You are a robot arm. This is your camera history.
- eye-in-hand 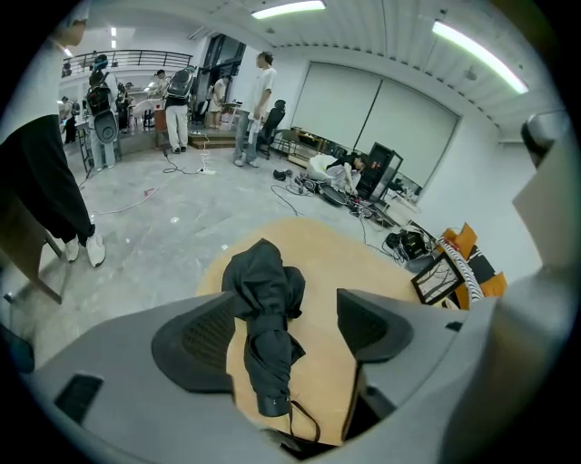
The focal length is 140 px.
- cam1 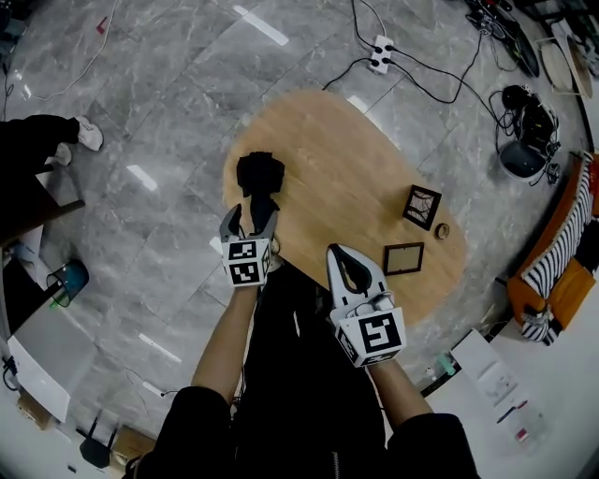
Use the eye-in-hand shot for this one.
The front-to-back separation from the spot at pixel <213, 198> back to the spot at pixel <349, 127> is 125 centimeters.
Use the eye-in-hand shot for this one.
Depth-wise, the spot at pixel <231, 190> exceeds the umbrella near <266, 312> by 111 centimeters.
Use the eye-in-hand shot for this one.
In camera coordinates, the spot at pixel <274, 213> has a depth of 120 centimeters.
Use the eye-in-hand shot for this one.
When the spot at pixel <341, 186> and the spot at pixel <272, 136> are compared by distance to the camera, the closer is the spot at pixel <341, 186>.
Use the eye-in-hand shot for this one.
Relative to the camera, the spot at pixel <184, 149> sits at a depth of 178 centimeters.
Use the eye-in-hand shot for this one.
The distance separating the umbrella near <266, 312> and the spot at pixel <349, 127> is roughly 340 centimeters.
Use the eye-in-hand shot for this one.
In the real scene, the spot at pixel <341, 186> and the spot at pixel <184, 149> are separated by 265 centimeters, point to point.
